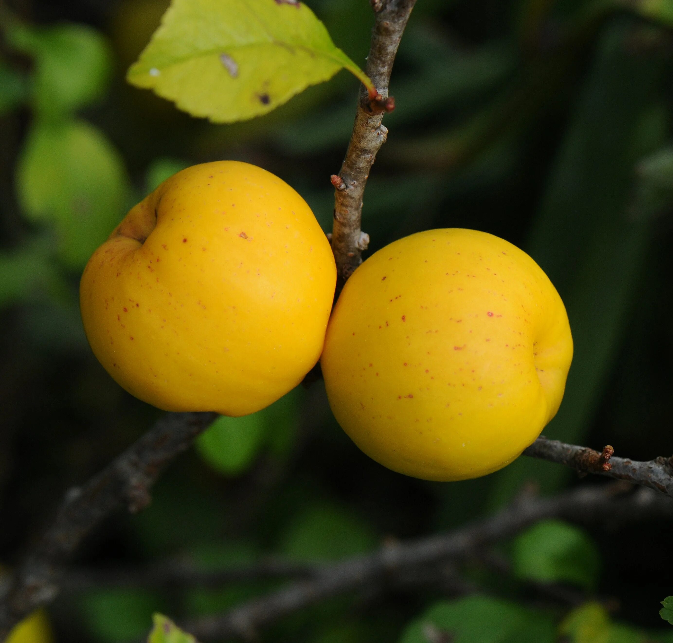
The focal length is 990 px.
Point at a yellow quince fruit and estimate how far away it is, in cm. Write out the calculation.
Pixel: (211, 292)
Opposite edges: (120, 385), (302, 199)
Apparent size = √((302 − 120)² + (385 − 199)²) = 260 px
Real size ≈ 4.1 cm
Depth = focal length × real size / apparent size = 990 × 4.1 / 260 = 15.6 cm
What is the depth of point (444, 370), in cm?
15.3
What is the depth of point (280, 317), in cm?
15.5
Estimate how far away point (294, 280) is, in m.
0.16
